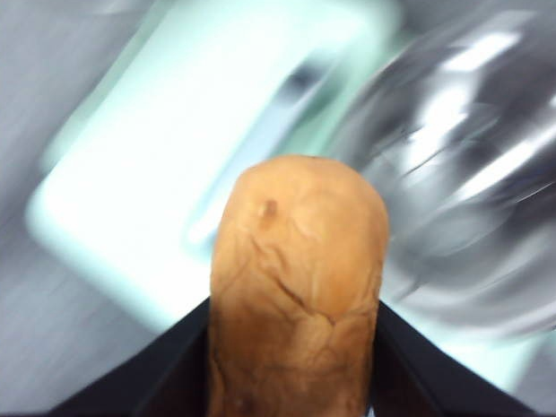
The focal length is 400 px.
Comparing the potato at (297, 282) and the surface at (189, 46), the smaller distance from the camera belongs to the potato at (297, 282).
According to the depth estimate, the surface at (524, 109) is 9.0 inches from the camera.
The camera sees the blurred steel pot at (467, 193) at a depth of 9.2 inches.
